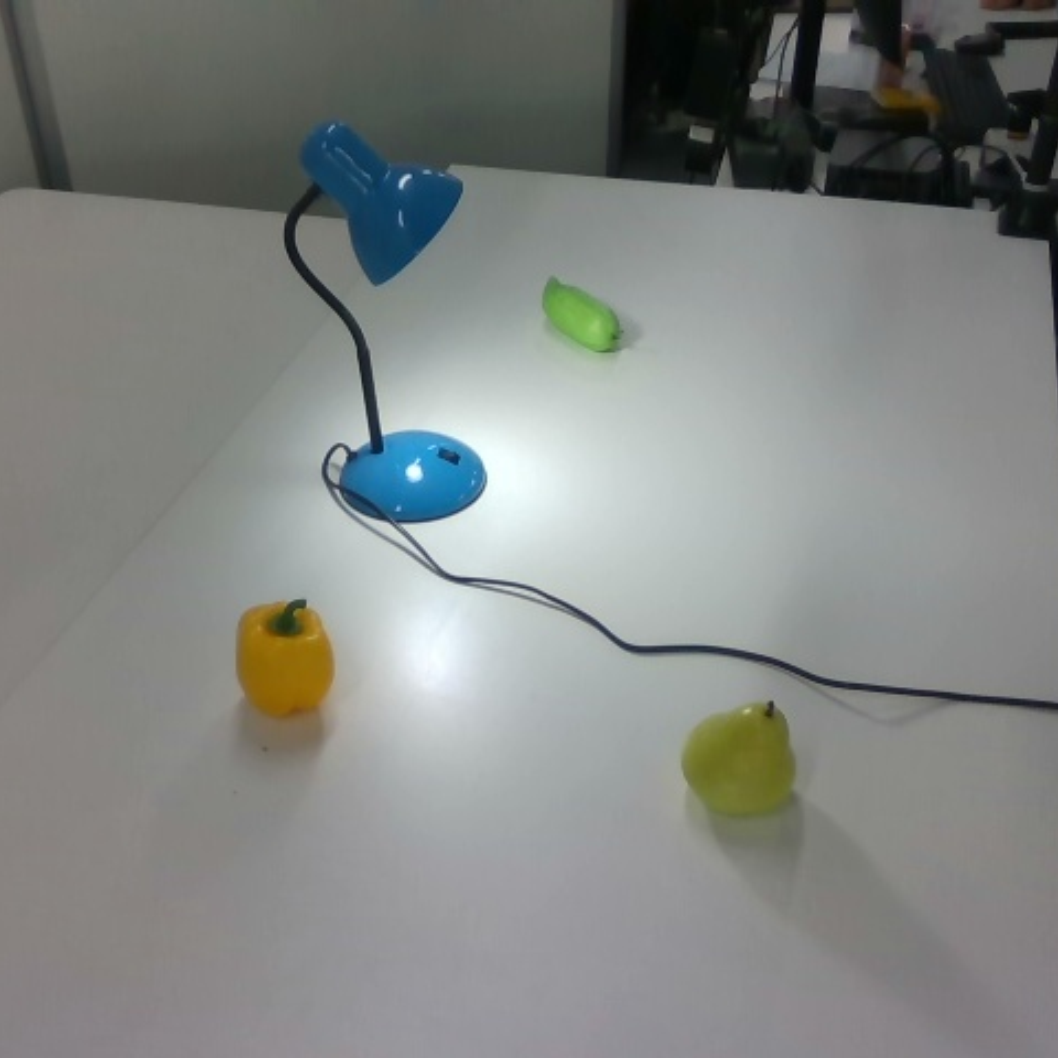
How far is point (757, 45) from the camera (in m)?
0.944
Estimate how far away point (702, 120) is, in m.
0.933
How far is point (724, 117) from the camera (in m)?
0.945
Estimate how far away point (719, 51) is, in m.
0.909
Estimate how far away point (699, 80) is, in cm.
92.1
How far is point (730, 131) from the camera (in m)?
1.048
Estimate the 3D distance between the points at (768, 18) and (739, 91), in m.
0.099
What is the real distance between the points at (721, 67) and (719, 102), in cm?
2.3
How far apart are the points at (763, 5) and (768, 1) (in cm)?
0.4
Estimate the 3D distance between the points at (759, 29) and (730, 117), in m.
0.086
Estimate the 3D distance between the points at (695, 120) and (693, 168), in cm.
4.6
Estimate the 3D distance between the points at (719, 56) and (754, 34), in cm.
7.5
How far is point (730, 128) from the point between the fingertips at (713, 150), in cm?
4.3
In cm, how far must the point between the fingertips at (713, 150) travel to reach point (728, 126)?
4.3
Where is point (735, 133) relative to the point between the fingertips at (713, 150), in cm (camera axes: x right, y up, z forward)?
2.3, 2.2, 3.0
